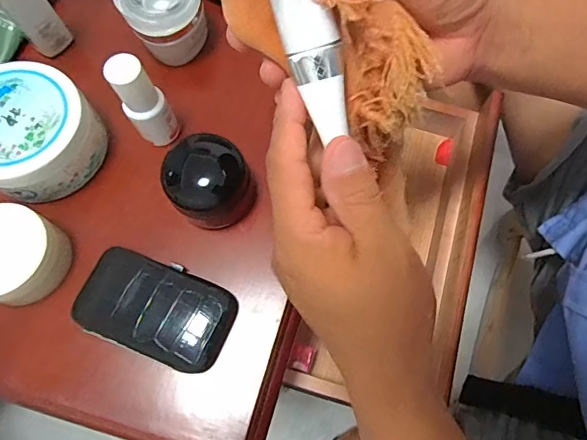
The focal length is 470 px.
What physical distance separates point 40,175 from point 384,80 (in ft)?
0.848

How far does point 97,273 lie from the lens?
361mm

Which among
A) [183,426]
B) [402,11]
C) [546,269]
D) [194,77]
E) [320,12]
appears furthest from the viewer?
[546,269]

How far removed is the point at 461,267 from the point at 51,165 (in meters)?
0.362

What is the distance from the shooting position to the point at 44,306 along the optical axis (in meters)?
0.361

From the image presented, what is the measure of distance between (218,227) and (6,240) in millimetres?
143

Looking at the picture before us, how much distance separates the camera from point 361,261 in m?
0.217

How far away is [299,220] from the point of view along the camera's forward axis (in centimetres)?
22.8

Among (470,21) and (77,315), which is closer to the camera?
(470,21)

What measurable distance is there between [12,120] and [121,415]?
0.222 m

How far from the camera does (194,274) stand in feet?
1.215

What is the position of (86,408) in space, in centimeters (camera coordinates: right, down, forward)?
(-14.0, 12.7, 34.6)

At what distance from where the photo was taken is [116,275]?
0.359 meters

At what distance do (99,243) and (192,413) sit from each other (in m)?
0.146

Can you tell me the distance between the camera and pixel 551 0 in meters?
0.257

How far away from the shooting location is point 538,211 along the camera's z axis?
55.4 cm

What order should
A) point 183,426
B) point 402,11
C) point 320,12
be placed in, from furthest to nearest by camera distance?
1. point 183,426
2. point 402,11
3. point 320,12

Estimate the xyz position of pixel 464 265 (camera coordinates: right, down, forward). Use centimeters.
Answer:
(16.7, 4.4, 45.5)

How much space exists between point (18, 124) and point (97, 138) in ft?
0.176

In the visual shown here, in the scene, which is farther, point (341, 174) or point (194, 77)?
point (194, 77)

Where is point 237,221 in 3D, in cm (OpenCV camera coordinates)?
(-4.4, 0.1, 38.5)

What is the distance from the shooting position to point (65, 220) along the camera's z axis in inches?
15.40

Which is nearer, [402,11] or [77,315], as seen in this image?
[402,11]
